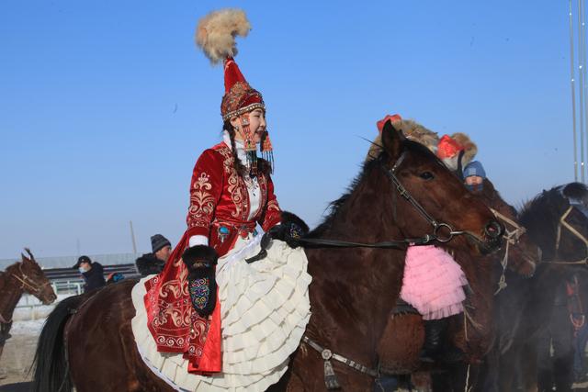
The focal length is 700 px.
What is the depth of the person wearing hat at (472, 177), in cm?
814.1
